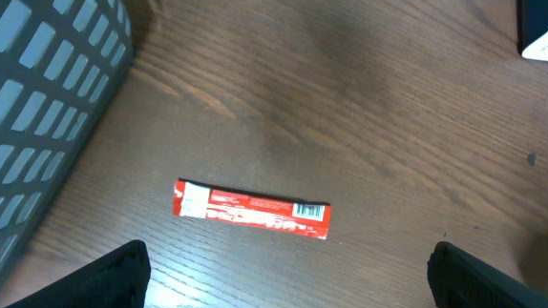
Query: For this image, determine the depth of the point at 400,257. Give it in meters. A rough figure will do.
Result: ~0.32 m
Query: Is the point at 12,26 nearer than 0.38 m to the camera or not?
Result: yes
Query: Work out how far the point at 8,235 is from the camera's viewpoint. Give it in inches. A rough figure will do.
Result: ~10 in
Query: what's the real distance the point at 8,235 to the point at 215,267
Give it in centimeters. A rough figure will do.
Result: ~17 cm
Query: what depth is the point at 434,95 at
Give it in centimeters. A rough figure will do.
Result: ~35 cm
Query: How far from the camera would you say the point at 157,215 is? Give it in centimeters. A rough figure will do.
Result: ~31 cm
